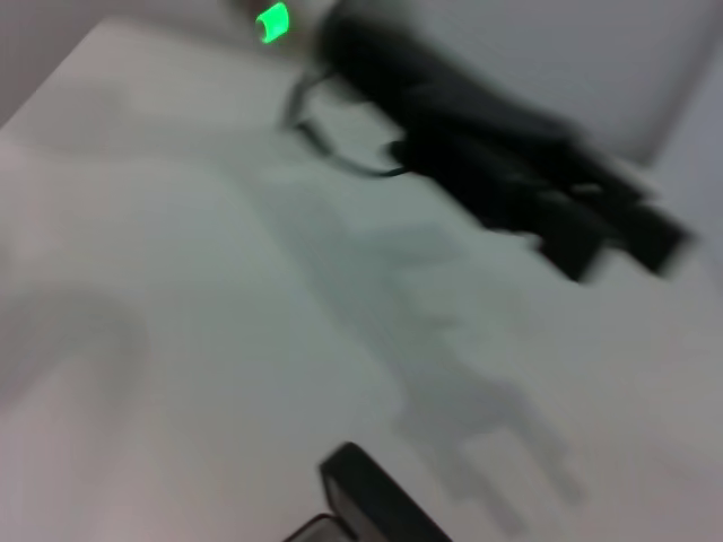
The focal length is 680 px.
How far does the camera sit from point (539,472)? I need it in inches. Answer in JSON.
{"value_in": 15.4}
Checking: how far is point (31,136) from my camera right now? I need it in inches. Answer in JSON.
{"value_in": 18.7}
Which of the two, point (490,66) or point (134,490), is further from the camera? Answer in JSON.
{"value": "point (490,66)"}
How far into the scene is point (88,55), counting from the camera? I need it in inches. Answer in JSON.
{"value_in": 22.9}
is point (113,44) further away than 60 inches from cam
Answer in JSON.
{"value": false}
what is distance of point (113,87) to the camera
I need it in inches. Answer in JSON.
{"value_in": 21.9}
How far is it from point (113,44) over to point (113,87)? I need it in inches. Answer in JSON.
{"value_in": 3.1}
